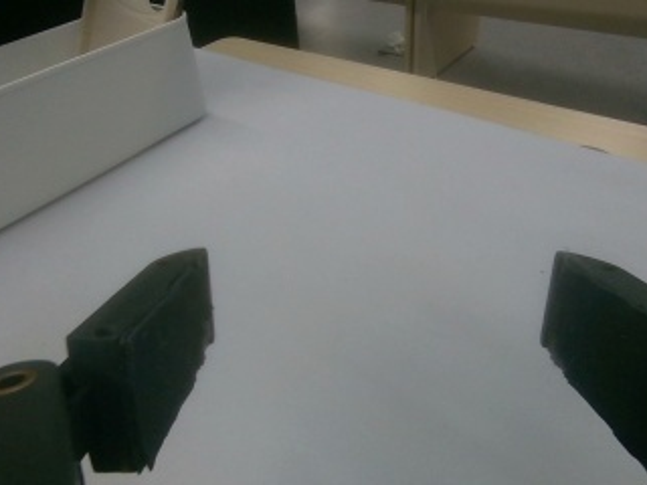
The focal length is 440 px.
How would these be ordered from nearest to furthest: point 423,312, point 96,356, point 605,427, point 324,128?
point 96,356 → point 605,427 → point 423,312 → point 324,128

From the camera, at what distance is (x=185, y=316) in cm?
8.0

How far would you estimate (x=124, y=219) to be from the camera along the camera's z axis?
0.342 m

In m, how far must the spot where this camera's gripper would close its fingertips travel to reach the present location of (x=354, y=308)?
0.149

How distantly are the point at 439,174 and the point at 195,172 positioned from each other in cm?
20.3

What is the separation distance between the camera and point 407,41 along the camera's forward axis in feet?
5.735

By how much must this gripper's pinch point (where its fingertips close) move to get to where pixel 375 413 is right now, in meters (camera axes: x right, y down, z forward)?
(0.013, 0.076, 0.099)

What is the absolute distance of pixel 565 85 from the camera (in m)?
1.768

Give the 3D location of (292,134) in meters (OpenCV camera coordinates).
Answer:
(-0.029, -0.100, 0.409)

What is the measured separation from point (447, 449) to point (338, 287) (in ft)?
0.361

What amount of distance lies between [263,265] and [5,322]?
0.164 m

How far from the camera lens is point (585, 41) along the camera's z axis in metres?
2.054

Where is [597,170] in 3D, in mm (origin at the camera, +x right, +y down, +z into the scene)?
(207, -54, 324)

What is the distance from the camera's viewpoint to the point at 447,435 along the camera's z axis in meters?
0.199

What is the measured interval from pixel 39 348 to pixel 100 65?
0.215 m

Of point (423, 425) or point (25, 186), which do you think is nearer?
point (423, 425)

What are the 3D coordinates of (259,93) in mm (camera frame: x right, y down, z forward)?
(-68, -160, 474)

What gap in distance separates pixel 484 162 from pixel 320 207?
13.7cm

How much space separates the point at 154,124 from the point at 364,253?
0.783ft

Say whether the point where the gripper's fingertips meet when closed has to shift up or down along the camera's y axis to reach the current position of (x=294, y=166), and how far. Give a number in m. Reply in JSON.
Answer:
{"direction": "up", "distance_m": 0.070}

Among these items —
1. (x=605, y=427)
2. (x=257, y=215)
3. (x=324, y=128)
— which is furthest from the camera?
(x=324, y=128)

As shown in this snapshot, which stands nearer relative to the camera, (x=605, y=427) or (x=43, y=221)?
(x=605, y=427)

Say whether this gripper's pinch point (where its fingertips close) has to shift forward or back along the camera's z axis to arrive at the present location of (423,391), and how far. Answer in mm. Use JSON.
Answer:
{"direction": "forward", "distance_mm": 104}

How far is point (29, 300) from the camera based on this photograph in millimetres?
291

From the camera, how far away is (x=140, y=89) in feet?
1.230

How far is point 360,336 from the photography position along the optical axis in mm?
243

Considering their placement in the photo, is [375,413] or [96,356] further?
[375,413]
